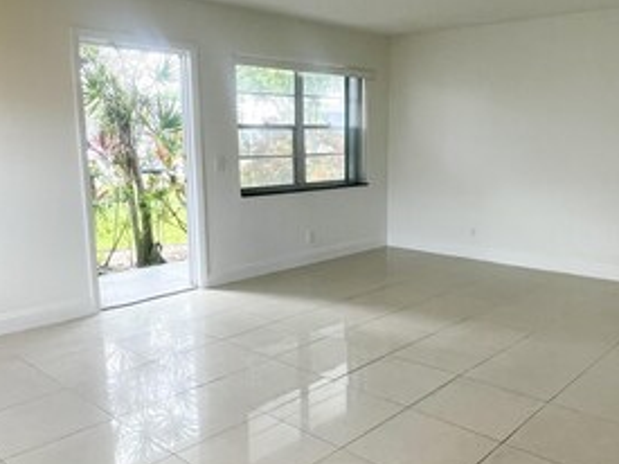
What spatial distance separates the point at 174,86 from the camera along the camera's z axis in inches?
223

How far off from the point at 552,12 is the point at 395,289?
2.85 meters

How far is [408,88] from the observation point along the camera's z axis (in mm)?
6327

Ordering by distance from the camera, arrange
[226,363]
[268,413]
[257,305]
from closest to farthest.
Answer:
[268,413]
[226,363]
[257,305]

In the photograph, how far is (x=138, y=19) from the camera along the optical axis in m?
4.44

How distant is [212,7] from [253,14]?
43cm

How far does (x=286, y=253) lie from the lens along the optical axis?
5734 mm

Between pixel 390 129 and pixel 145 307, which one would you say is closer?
pixel 145 307

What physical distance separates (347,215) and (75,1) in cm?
330

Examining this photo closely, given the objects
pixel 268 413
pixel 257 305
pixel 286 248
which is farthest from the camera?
pixel 286 248

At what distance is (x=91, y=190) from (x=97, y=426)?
214cm

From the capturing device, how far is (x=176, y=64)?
17.2 ft

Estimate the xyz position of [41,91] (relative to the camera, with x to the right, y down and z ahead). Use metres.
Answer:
(-1.78, -0.95, 4.03)

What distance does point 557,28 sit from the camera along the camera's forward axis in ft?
16.8

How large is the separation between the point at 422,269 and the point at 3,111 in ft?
12.2

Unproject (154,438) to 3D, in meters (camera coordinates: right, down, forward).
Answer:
(-0.68, 0.92, 2.59)

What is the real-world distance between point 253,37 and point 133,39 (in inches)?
44.8

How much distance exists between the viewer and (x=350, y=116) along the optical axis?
6.36 meters

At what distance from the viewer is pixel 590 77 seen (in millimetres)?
4981

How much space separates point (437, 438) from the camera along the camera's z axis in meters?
2.48

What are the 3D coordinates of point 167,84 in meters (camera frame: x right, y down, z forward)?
(-1.34, -1.42, 5.67)

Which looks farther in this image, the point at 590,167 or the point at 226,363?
the point at 590,167

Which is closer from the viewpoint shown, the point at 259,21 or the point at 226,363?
the point at 226,363
